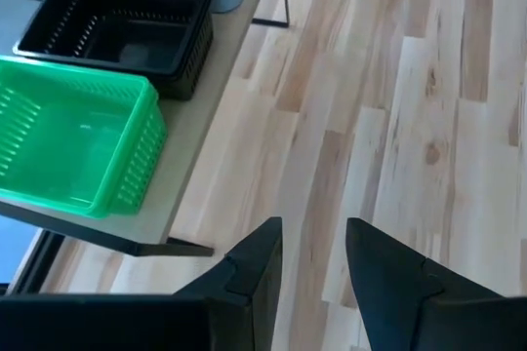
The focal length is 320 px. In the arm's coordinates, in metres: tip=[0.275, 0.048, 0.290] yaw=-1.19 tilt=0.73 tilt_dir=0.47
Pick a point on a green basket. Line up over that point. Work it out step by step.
Green basket: at (70, 125)
Where the gripper would land: (321, 285)
Error right in the image: about -0.248 m
Error up in the image: about 0.145 m
Image right, in the arm's axes = (cos(yaw), sin(yaw)) = (cos(-1.19), sin(-1.19)) = (0.372, -0.928)
Image up, in the arm's axes = (-sin(yaw), cos(yaw)) = (0.928, 0.372)
Move = error right * image right + error up * image up = -0.248 * (0.372, -0.928) + 0.145 * (0.928, 0.372) = (0.042, 0.284) m
Target = tip + move = (0.275, 0.048) + (0.042, 0.284) = (0.317, 0.332) m
Length of the move = sqrt(0.042^2 + 0.284^2) = 0.287 m
Lined up to begin with (within 0.02 m)? 0.287 >= 0.02, so no
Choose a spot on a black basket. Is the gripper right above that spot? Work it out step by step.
Black basket: at (138, 37)
Where the gripper would land: (321, 285)
Error right in the image: about -0.200 m
Error up in the image: about 0.263 m
Image right, in the arm's axes = (cos(yaw), sin(yaw)) = (cos(-1.19), sin(-1.19)) = (0.372, -0.928)
Image up, in the arm's axes = (-sin(yaw), cos(yaw)) = (0.928, 0.372)
Move = error right * image right + error up * image up = -0.200 * (0.372, -0.928) + 0.263 * (0.928, 0.372) = (0.170, 0.283) m
Target = tip + move = (0.275, 0.048) + (0.170, 0.283) = (0.445, 0.331) m
Length of the move = sqrt(0.170^2 + 0.283^2) = 0.330 m
Lined up (within 0.02 m)? 0.330 >= 0.02, so no
